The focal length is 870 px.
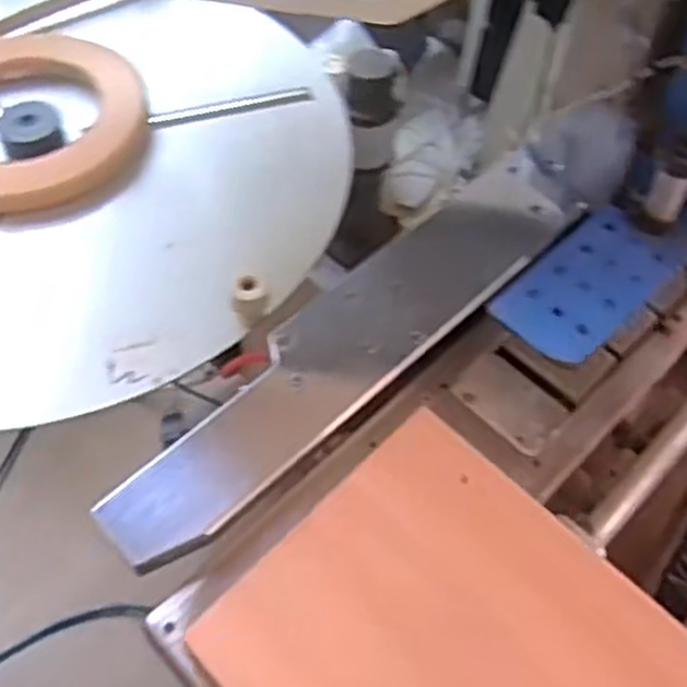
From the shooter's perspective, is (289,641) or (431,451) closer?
(289,641)

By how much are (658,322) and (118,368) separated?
46.2cm

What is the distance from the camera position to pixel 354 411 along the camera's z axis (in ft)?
2.230

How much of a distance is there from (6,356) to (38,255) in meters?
0.113

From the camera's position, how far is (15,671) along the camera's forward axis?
4.467 ft

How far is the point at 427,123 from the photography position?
1.302 m

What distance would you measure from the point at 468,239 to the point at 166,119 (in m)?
0.373

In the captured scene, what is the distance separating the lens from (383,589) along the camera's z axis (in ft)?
1.947

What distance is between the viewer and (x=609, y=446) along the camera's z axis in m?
0.781

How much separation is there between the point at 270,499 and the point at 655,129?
41.2 centimetres

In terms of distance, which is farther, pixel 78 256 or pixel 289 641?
pixel 78 256

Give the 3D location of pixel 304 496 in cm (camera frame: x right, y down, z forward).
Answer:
(-2.9, 11.0, 65.6)

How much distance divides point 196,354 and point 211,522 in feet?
0.604

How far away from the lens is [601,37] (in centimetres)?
85.0

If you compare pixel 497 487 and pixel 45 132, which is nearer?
pixel 497 487

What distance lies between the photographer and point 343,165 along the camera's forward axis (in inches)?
34.54

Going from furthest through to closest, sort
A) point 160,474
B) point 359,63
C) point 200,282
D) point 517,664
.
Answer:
point 359,63 → point 200,282 → point 160,474 → point 517,664

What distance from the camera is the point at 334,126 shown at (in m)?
0.902

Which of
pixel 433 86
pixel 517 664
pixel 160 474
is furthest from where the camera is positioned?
pixel 433 86

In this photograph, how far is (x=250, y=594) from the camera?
589mm

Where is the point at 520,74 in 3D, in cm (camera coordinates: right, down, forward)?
(21.6, -32.9, 103.0)

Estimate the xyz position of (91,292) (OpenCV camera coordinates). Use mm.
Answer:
(-233, -49, 793)

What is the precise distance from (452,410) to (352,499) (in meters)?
0.129
